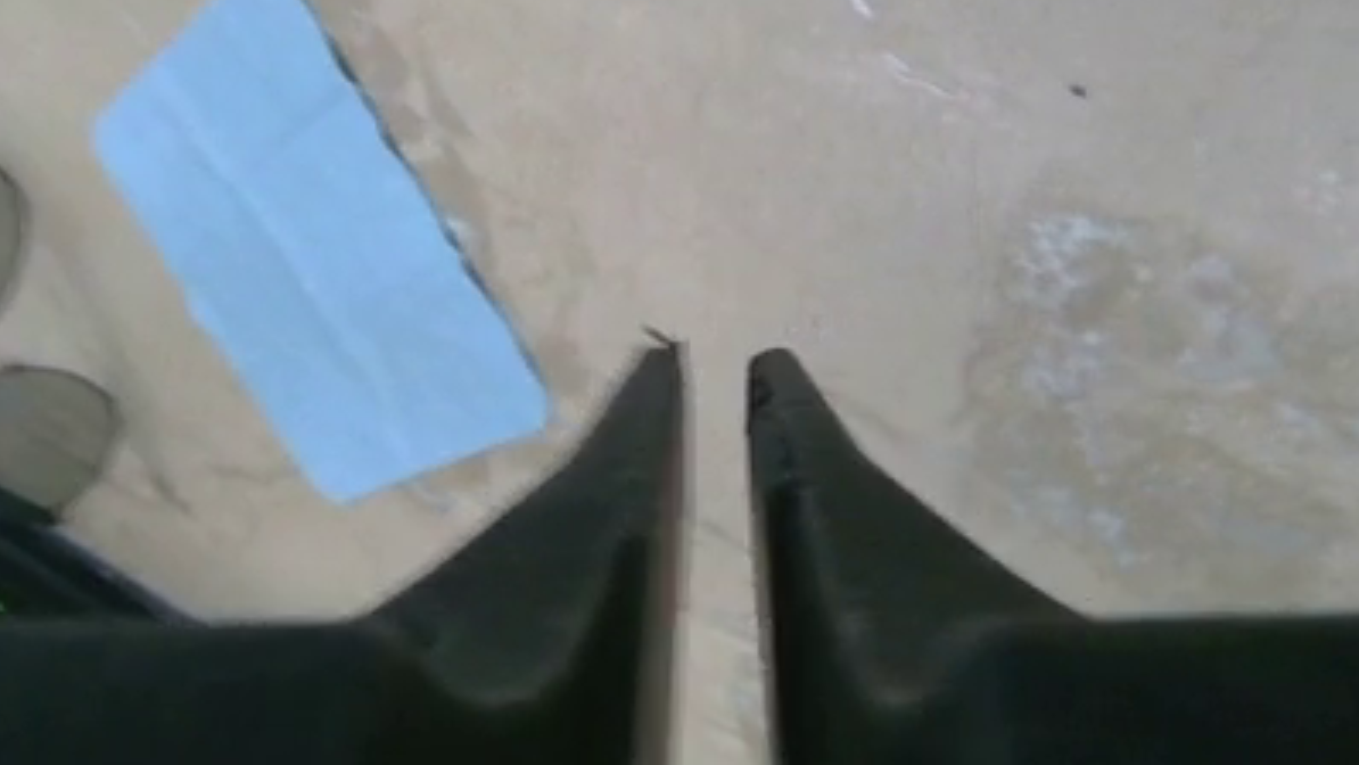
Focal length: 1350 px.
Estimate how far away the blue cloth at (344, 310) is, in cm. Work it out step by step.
Actual span: about 14.0 cm
Endpoints: (174, 39), (441, 464)
Span in pixels = sqrt((441 - 174)^2 + (464 - 39)^2) = 502 px
Distance from the camera = focal length * actual span / span in pixels = 1350 * 14.0 / 502 = 37.6 cm
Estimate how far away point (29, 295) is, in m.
0.50
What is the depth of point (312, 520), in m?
0.45
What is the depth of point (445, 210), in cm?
33.3
